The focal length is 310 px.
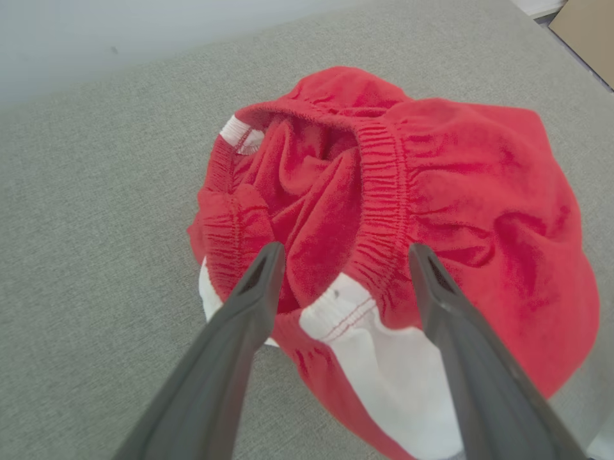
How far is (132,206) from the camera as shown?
0.22 meters

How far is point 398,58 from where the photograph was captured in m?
0.32

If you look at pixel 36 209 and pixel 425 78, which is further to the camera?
pixel 425 78

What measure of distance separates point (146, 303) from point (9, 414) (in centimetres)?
8.7

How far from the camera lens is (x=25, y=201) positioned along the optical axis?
220 mm

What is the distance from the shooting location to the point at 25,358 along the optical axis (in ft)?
0.58

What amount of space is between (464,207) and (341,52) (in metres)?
0.25

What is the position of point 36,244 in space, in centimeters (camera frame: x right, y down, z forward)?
(-17.2, 0.9, 20.7)

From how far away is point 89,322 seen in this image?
0.620ft

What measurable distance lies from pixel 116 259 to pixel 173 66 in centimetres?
18.6

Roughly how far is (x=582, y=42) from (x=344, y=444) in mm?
1385

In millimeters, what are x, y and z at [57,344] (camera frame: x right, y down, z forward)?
(-142, 66, 183)

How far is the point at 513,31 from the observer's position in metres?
0.38

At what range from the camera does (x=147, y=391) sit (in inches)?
6.98

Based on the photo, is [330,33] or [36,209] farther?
[330,33]

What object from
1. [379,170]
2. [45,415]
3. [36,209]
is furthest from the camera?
[36,209]

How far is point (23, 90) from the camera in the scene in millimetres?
395

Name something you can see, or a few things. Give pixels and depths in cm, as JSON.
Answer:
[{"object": "garment", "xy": [437, 191], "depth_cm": 13.3}]
